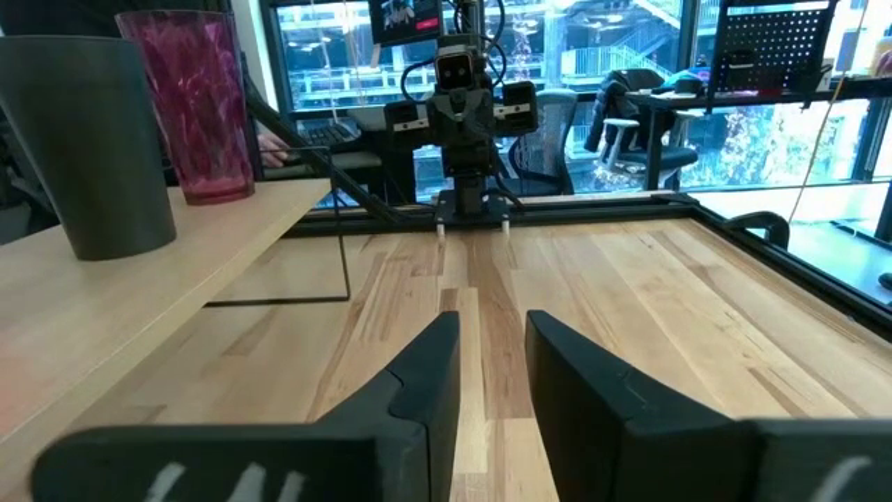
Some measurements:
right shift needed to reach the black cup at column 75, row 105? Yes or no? No.
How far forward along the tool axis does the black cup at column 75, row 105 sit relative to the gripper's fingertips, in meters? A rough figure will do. About 0.17 m.
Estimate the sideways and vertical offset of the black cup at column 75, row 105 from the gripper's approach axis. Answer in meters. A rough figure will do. Left: 0.22 m / up: 0.05 m.
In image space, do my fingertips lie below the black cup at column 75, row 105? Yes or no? Yes.
